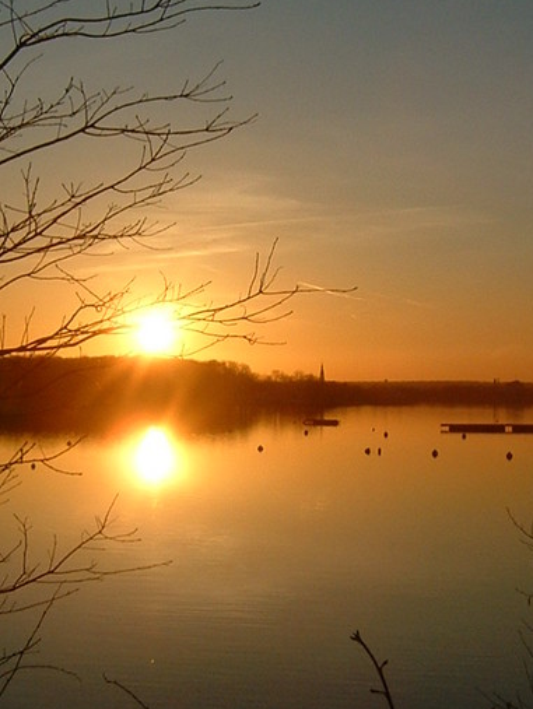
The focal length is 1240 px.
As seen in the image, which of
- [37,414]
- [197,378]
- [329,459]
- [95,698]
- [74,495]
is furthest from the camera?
[329,459]

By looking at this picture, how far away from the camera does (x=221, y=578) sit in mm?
25093

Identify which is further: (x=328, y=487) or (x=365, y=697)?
(x=328, y=487)

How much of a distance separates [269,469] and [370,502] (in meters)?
15.0

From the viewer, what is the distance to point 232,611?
21.0m

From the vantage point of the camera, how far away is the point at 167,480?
166 ft

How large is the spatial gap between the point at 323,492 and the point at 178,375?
39940 mm

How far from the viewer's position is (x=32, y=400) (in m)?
4.40

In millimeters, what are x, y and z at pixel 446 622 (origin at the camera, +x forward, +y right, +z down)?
(20012, 2882, 4292)

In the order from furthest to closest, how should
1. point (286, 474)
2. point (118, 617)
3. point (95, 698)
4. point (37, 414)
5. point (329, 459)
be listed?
point (329, 459) → point (286, 474) → point (118, 617) → point (95, 698) → point (37, 414)

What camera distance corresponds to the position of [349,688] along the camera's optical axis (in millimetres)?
15537

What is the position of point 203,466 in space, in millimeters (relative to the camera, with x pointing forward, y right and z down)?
(59119, -2998, 5317)

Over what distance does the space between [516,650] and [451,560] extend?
33.1ft

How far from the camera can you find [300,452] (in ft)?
230

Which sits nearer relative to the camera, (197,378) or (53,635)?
(197,378)

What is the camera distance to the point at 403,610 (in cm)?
2125

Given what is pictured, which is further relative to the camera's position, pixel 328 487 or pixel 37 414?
pixel 328 487

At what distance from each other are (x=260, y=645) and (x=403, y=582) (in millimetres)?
6844

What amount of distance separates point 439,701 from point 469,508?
25.2 meters

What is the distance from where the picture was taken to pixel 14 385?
14.2 feet

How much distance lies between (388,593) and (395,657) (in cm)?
566

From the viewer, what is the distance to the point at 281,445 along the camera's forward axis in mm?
77734

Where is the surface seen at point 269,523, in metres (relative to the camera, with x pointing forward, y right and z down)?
(34.99, 0.07, 4.75)
